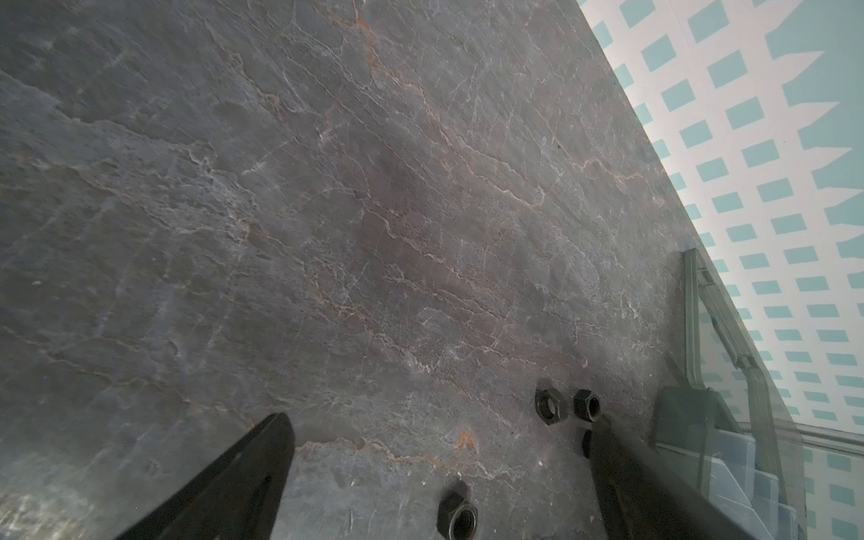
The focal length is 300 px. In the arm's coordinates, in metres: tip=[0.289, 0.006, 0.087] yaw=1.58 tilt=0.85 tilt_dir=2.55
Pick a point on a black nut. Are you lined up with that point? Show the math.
Black nut: at (457, 512)
Going straight down, the gripper lands at: (351, 392)
Gap right in the picture ≈ 0.059 m
Gap up in the picture ≈ -0.064 m
Picture right, in the arm's axes = (cos(yaw), sin(yaw)) = (cos(1.58), sin(1.58)) = (-0.009, 1.000)
Picture up, in the arm's axes = (-sin(yaw), cos(yaw)) = (-1.000, -0.009)
Move = gap right × picture right + gap up × picture up = 0.059 × (-0.009, 1.000) + (-0.064) × (-1.000, -0.009) = (0.063, 0.060) m
Goal = tip + move = (0.289, 0.006) + (0.063, 0.060) = (0.352, 0.066) m
Length of the move = √(0.063² + 0.060²) = 0.087 m
Lined up (within 0.02 m)? 0.087 ≥ 0.02, so no
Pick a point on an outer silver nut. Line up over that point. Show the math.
Outer silver nut: at (586, 402)
Going straight down, the gripper lands at: (351, 392)
Gap right in the picture ≈ 0.192 m
Gap up in the picture ≈ -0.025 m
Picture right, in the arm's axes = (cos(yaw), sin(yaw)) = (cos(1.58), sin(1.58)) = (-0.009, 1.000)
Picture up, in the arm's axes = (-sin(yaw), cos(yaw)) = (-1.000, -0.009)
Move = gap right × picture right + gap up × picture up = 0.192 × (-0.009, 1.000) + (-0.025) × (-1.000, -0.009) = (0.023, 0.192) m
Goal = tip + move = (0.289, 0.006) + (0.023, 0.192) = (0.312, 0.198) m
Length of the move = √(0.023² + 0.192²) = 0.193 m
Lined up before the move (within 0.02 m)? 0.193 ≥ 0.02, so no
